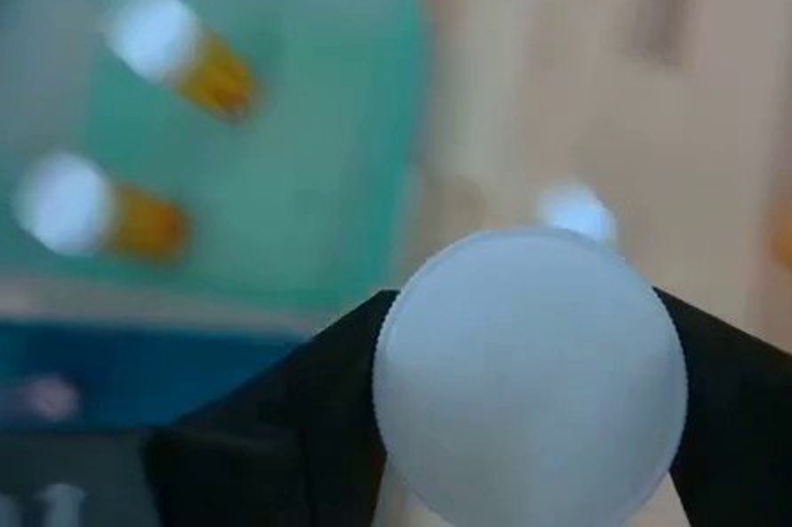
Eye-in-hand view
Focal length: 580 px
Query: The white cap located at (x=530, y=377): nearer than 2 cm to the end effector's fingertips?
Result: no
